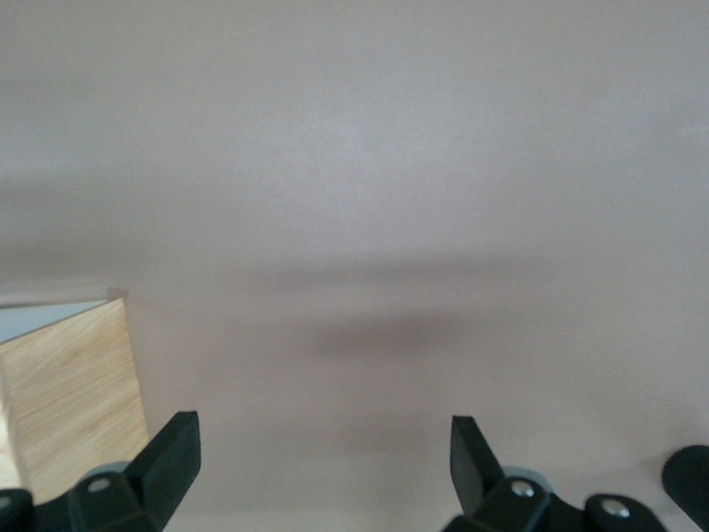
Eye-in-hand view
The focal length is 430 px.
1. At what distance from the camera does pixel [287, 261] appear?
Measured from the camera, pixel [287, 261] is 56.1 centimetres away.
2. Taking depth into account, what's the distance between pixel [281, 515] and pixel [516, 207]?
The direct distance between pixel [281, 515] and pixel [516, 207] works out to 54.7 centimetres.
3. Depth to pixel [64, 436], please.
Relative to the camera, pixel [64, 436] sits at a depth of 45.4 centimetres.
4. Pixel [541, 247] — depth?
The depth of pixel [541, 247] is 55.1 centimetres.
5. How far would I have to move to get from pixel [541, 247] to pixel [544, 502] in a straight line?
The distance from pixel [541, 247] to pixel [544, 502] is 49.9 centimetres.
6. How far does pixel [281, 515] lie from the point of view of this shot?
Measured from the camera, pixel [281, 515] is 62.6 centimetres away.
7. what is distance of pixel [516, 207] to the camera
Pixel [516, 207] sits 54.4 centimetres from the camera.
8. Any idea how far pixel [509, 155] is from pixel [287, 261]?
The straight-line distance between pixel [509, 155] and pixel [287, 261] is 31.1 centimetres.
